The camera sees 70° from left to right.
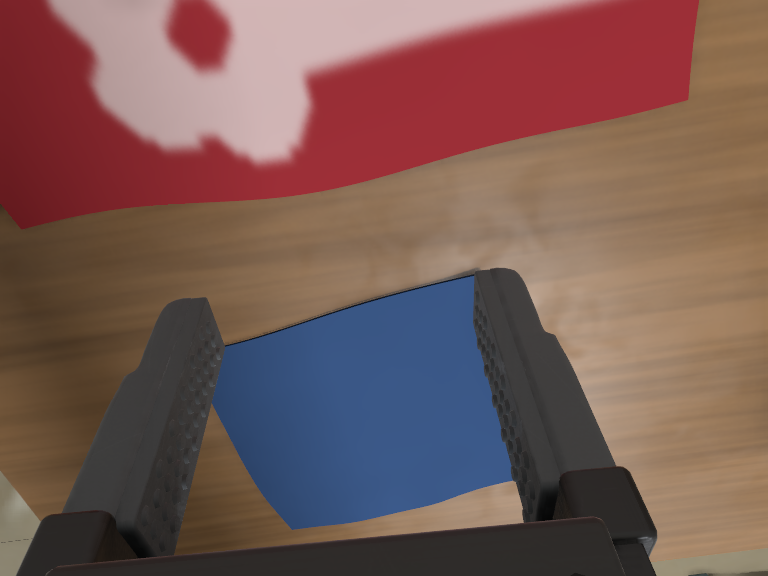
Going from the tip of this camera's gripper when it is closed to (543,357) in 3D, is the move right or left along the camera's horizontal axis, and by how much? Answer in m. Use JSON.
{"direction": "right", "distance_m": 0.039}

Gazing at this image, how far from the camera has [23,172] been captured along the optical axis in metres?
0.20

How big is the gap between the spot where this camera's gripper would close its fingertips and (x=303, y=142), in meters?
0.09

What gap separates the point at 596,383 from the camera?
0.885ft

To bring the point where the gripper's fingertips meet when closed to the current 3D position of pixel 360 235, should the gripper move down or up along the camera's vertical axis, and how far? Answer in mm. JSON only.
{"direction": "up", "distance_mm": 27}

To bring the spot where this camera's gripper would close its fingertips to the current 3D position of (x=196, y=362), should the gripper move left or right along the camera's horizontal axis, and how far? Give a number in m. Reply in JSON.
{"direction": "left", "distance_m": 0.029}

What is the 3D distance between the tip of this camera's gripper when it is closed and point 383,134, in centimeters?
9.3

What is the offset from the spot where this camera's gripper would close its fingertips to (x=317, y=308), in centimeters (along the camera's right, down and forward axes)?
(-2.0, 0.4, 11.0)

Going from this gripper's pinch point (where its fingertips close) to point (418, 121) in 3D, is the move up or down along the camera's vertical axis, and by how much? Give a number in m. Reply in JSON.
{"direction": "up", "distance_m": 0.065}

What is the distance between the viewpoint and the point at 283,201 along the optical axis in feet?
0.70

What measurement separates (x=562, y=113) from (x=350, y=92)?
77mm

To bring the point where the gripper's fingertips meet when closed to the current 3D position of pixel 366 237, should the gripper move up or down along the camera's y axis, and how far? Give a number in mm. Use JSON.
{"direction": "up", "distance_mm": 26}

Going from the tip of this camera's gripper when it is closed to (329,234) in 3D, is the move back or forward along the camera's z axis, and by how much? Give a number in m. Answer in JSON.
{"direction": "forward", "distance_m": 0.091}

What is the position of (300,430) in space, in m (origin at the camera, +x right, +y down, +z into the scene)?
(-0.043, 0.073, 0.278)

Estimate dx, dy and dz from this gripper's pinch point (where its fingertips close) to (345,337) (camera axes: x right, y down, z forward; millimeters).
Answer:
(-8, 17, 117)

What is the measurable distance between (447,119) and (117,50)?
0.11m

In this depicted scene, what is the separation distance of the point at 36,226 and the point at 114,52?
79 millimetres

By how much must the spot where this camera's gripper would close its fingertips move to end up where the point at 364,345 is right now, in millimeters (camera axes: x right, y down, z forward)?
(0, 21, 120)

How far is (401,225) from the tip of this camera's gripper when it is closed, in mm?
97

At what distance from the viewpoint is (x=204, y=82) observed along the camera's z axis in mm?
188
